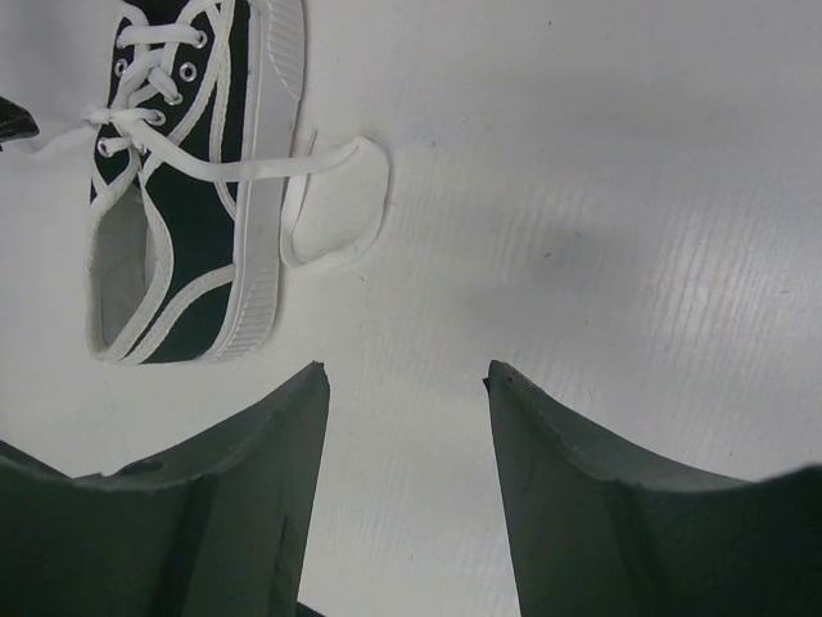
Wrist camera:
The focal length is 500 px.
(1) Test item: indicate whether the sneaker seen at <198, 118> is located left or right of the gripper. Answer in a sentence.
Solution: The sneaker seen at <198, 118> is positioned to the gripper's left.
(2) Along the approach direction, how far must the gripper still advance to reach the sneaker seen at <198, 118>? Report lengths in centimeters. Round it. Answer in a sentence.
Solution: Along the tool axis, the sneaker seen at <198, 118> sits beyond the tool tip by 14 centimeters.
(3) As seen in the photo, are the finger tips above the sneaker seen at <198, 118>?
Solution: No.
